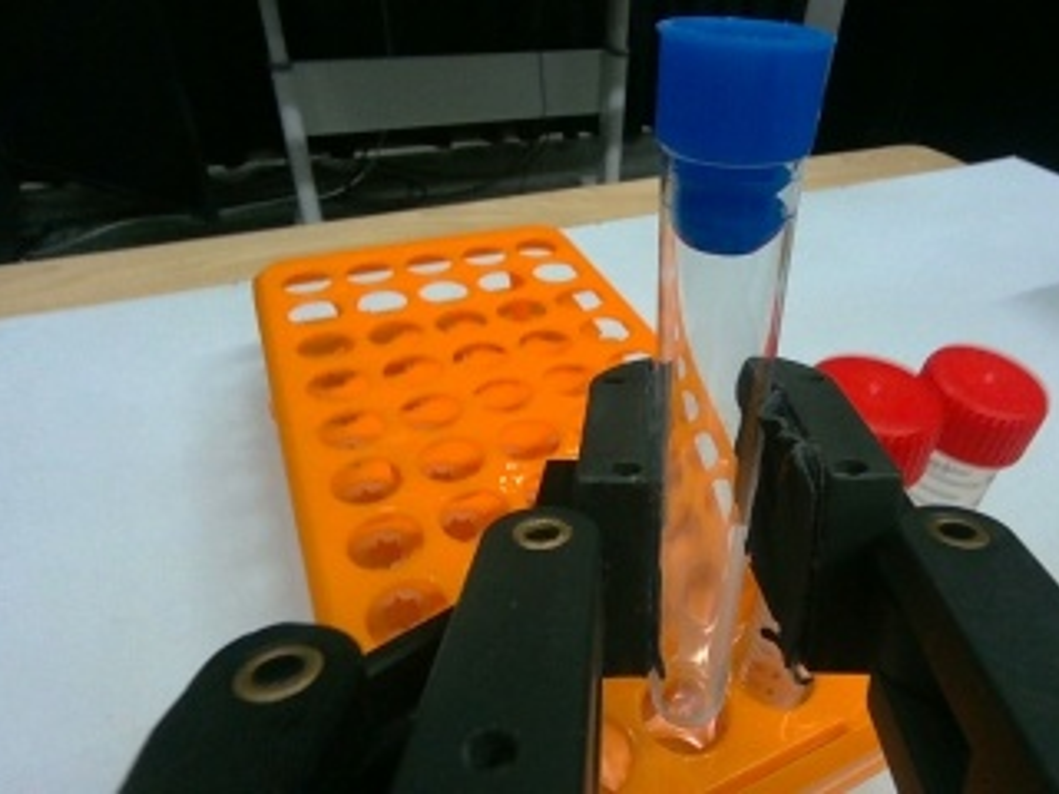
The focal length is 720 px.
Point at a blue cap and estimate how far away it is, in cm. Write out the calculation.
Location: (742, 67)
Edges: (661, 88), (823, 94)
Size in pixels = sqrt((823 - 661)^2 + (94 - 88)^2) = 162 px
Physical size ≈ 1.3 cm
Distance from the camera = focal length * physical size / size in pixels = 720 * 1.3 / 162 = 5.8 cm
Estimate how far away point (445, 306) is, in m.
0.260
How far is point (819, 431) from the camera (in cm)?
8.0
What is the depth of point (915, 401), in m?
0.098
